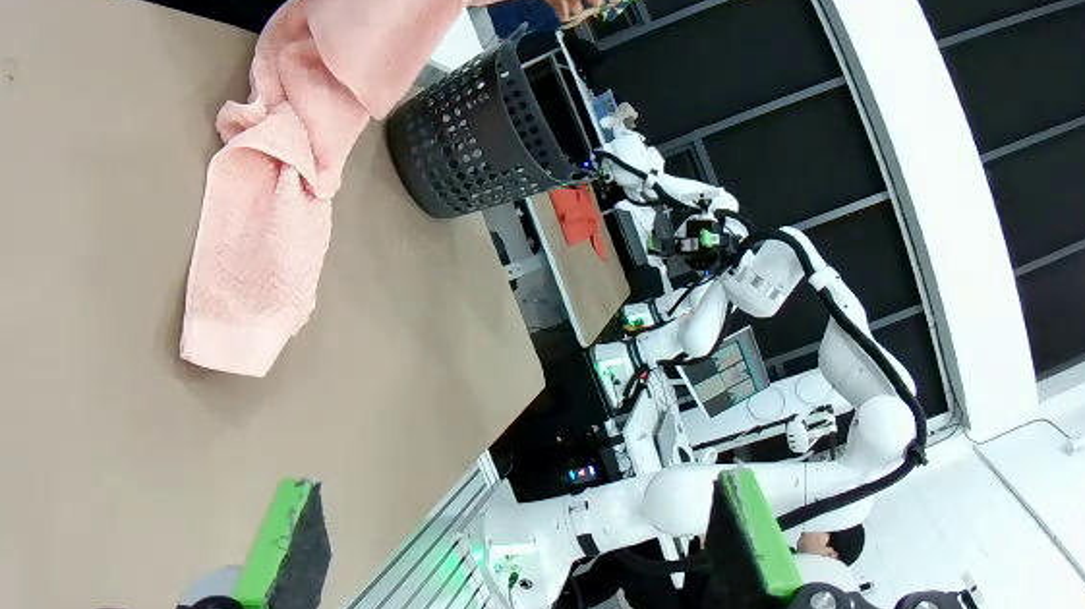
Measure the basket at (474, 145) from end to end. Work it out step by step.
Physical size ≈ 20.6 cm
Edges: (441, 82), (511, 202)
Apparent size = √((511 − 441)² + (202 − 82)²) = 139 px
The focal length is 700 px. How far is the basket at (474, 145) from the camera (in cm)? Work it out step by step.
Depth = focal length × physical size ÷ apparent size = 700 × 20.6 ÷ 139 = 103.7 cm
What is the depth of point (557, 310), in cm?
239.9
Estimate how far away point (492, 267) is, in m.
1.241
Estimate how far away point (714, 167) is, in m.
4.754
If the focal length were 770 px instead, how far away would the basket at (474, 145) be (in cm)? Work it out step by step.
Depth = focal length × physical size ÷ apparent size = 770 × 20.6 ÷ 139 = 114.1 cm
